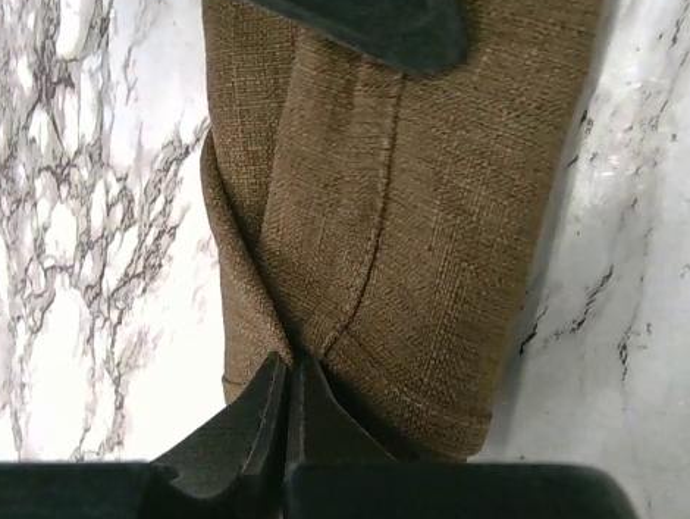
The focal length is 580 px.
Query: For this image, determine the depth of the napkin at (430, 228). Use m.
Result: 0.128 m
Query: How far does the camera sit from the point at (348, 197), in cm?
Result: 13.7 cm
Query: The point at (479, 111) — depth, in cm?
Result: 12.2 cm
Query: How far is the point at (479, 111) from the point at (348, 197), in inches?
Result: 1.4 in
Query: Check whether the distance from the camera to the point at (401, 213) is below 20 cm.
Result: Yes
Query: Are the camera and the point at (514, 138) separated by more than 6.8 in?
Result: No
